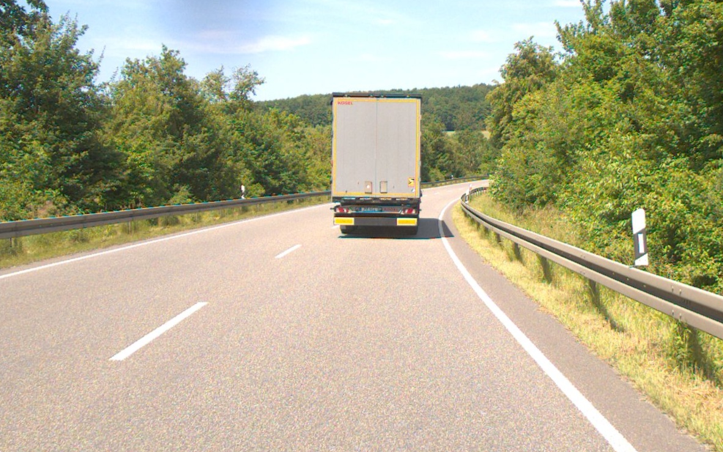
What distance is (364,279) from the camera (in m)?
16.2

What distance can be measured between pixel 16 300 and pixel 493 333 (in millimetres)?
6497

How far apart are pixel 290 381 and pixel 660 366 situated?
3.07 m

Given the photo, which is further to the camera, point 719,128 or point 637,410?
point 719,128

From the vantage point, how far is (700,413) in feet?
21.4

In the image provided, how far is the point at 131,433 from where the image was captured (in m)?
6.20

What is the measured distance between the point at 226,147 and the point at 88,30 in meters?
14.4

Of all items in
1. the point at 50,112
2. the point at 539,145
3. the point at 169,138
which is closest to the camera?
the point at 50,112

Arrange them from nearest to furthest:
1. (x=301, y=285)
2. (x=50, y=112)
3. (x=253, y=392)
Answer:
(x=253, y=392), (x=301, y=285), (x=50, y=112)

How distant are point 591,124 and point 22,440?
3029cm

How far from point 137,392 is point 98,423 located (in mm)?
1004

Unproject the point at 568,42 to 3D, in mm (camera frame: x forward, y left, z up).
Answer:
(41422, -8797, 7410)

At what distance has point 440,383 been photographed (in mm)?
7769

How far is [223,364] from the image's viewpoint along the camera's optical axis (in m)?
8.44

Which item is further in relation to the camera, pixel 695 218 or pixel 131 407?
pixel 695 218

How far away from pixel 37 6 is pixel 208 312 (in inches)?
1026

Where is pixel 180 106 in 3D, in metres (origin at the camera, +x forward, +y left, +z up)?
(47.50, 8.66, 5.49)

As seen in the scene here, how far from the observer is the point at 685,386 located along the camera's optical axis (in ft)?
24.0

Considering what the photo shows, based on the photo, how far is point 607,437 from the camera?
610 centimetres

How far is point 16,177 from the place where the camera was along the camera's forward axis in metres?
28.6

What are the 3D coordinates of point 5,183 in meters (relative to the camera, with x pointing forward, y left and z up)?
(28.31, 10.08, 1.16)

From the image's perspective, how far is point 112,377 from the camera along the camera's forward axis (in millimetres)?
7967

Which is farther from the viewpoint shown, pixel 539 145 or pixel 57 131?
pixel 539 145
